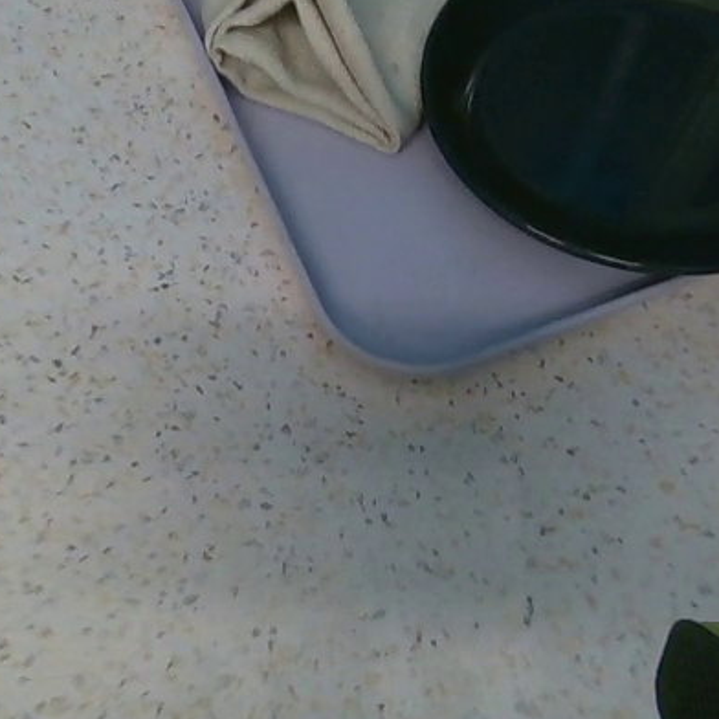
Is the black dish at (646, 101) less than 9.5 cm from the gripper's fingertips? Nope.
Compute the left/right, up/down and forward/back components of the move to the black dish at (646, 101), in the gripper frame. 11.7 cm to the right; 5.4 cm up; 19.8 cm forward.
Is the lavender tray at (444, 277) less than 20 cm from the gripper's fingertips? Yep.
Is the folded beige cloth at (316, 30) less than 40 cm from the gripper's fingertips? Yep.
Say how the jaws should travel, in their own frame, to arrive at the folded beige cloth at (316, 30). 0.3 cm to the right; 7.6 cm up; 19.4 cm forward.
